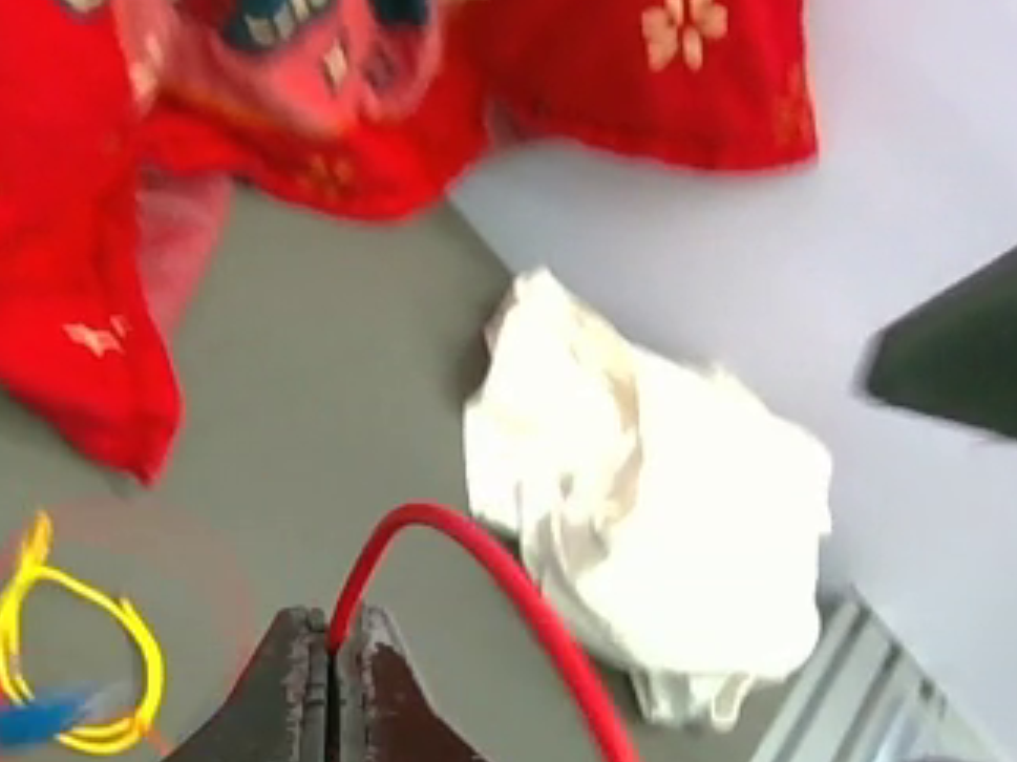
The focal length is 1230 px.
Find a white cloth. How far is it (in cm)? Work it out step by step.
Position in the image: (665, 508)
Endpoints: (495, 315), (806, 659)
Apparent span = √((806 − 495)² + (659 − 315)²) = 464 px
True span ≈ 24.8 cm
Distance from the camera = focal length × true span ÷ apparent span = 1230 × 24.8 ÷ 464 = 65.7 cm
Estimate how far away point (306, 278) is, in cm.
65.8
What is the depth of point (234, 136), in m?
0.626
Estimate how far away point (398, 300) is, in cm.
68.9
